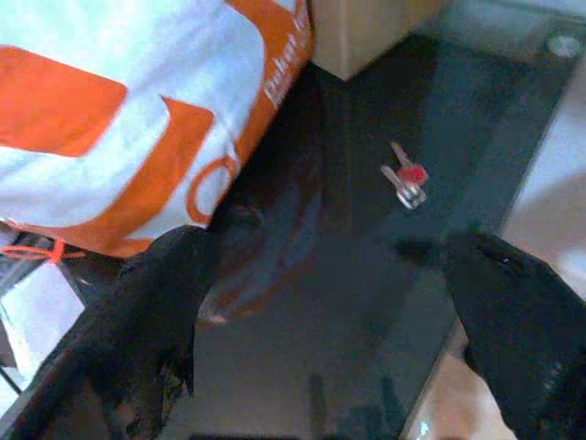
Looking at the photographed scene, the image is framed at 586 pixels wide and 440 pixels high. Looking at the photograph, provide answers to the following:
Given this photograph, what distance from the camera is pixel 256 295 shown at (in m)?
0.283

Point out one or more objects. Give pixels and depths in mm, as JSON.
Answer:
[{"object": "keys", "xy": [406, 180], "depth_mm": 303}]

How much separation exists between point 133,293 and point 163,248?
0.048ft

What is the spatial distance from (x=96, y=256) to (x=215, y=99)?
17.1 centimetres

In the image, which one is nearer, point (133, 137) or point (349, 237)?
point (133, 137)

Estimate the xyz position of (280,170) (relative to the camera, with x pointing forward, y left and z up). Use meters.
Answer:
(0.329, 0.015, 0.044)

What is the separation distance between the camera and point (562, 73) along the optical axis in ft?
1.094

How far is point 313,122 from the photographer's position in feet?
1.140

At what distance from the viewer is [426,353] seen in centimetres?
24.5

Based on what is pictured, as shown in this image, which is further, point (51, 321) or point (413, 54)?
point (413, 54)

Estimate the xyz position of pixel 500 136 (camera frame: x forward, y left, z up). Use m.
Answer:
(0.311, -0.172, 0.071)

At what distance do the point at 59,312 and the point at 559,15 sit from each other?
53.8cm

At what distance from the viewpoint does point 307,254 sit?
292mm

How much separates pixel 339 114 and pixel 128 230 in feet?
0.694

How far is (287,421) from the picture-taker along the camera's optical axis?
0.788 feet

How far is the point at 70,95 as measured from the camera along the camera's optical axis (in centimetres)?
17.8

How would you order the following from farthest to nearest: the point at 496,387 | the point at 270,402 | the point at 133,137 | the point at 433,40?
the point at 433,40
the point at 270,402
the point at 133,137
the point at 496,387

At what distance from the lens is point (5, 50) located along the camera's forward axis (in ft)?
0.510
